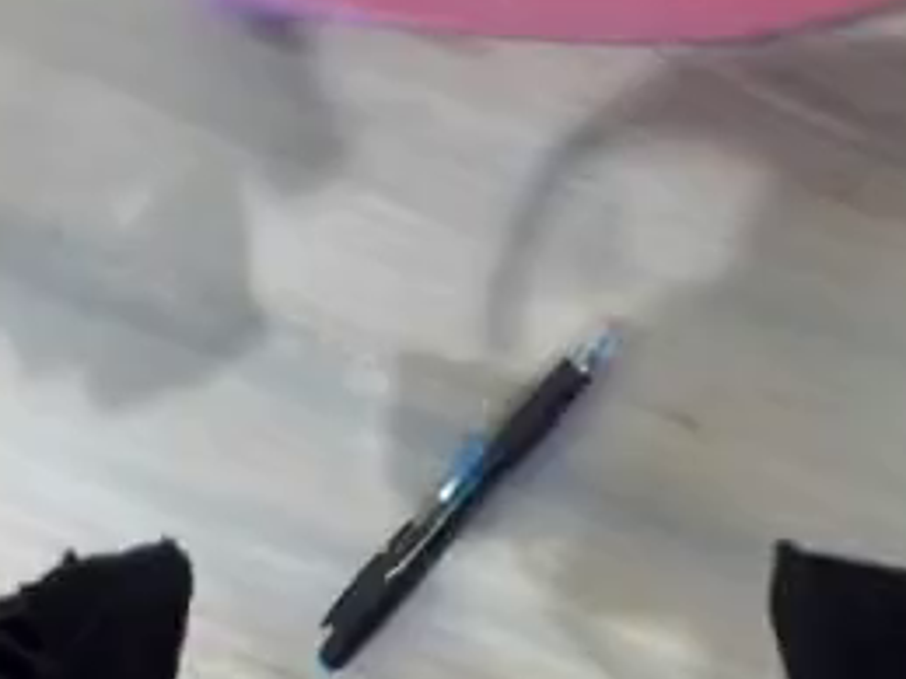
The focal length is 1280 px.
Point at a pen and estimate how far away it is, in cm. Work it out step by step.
Position in the image: (463, 498)
Edges: (320, 654), (603, 330)
Span in the image = √((603 − 320)² + (654 − 330)²) = 430 px
Physical span ≈ 13.8 cm
Distance = focal length × physical span ÷ span in the image = 1280 × 13.8 ÷ 430 = 41.1 cm
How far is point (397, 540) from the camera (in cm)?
40.5
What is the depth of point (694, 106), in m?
0.357
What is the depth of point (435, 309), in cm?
38.6
